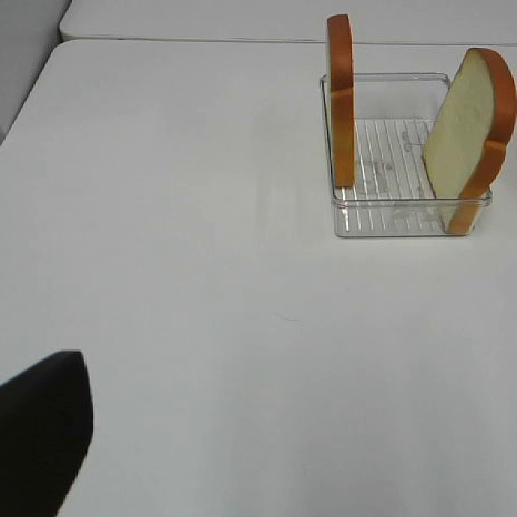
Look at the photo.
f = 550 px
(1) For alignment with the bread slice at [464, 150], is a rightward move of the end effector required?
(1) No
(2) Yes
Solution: (2) Yes
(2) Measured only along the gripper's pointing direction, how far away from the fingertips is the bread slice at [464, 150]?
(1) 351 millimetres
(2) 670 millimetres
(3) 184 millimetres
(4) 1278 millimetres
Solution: (1) 351 millimetres
